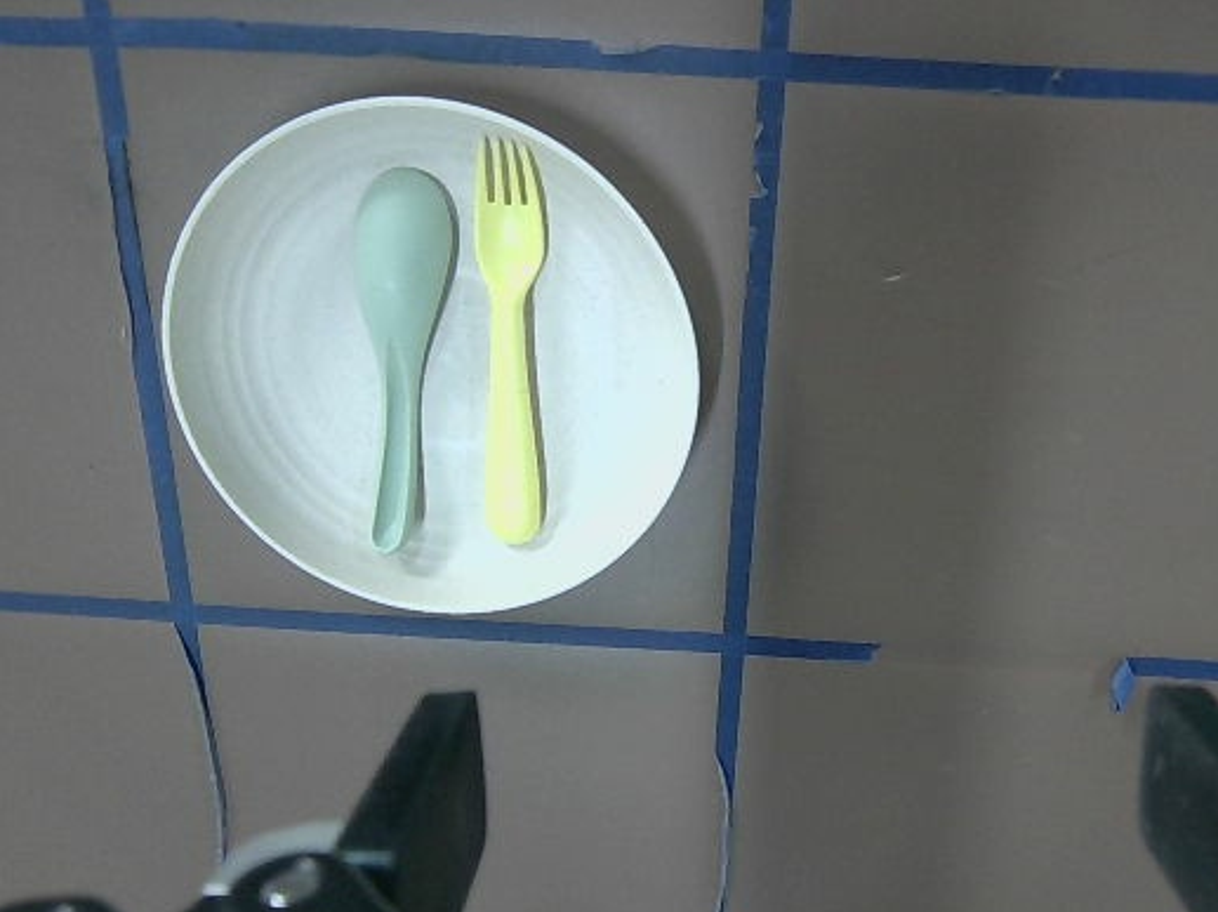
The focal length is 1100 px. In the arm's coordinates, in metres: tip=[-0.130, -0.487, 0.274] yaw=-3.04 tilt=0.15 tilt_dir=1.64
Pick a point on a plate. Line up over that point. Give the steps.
Plate: at (274, 385)
Where the gripper would land: (778, 294)
Gap right in the picture ≈ -0.197 m
Gap up in the picture ≈ -0.031 m
Picture right, in the arm's axes = (cos(yaw), sin(yaw)) = (cos(-3.04), sin(-3.04)) = (-0.995, -0.101)
Picture up, in the arm's axes = (-sin(yaw), cos(yaw)) = (0.101, -0.995)
Move = gap right * picture right + gap up * picture up = -0.197 * (-0.995, -0.101) + (-0.031) * (0.101, -0.995) = (0.193, 0.051) m
Target = tip + move = (-0.130, -0.487) + (0.193, 0.051) = (0.063, -0.436) m
Distance to move = sqrt(0.193^2 + 0.051^2) = 0.200 m
Lined up before moving (within 0.02 m)? 0.200 >= 0.02, so no
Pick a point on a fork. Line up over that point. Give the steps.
Fork: at (510, 196)
Where the gripper would land: (778, 294)
Gap right in the picture ≈ -0.096 m
Gap up in the picture ≈ 0.040 m
Picture right, in the arm's axes = (cos(yaw), sin(yaw)) = (cos(-3.04), sin(-3.04)) = (-0.995, -0.101)
Picture up, in the arm's axes = (-sin(yaw), cos(yaw)) = (0.101, -0.995)
Move = gap right * picture right + gap up * picture up = -0.096 * (-0.995, -0.101) + 0.040 * (0.101, -0.995) = (0.100, -0.030) m
Target = tip + move = (-0.130, -0.487) + (0.100, -0.030) = (-0.030, -0.517) m
Distance to move = sqrt(0.100^2 + (-0.030)^2) = 0.104 m
Lined up before moving (within 0.02 m)? 0.104 >= 0.02, so no
